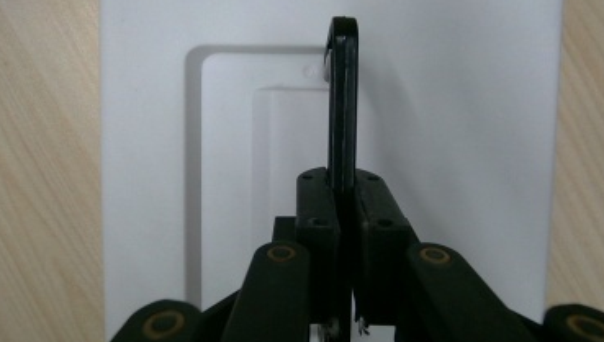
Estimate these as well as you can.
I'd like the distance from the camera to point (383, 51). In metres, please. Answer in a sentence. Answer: The camera is 0.158 meters from point (383, 51).
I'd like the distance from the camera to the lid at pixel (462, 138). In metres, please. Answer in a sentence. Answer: The camera is 0.162 meters from the lid at pixel (462, 138).
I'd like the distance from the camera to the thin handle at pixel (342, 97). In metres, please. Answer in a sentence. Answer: The camera is 0.089 meters from the thin handle at pixel (342, 97).
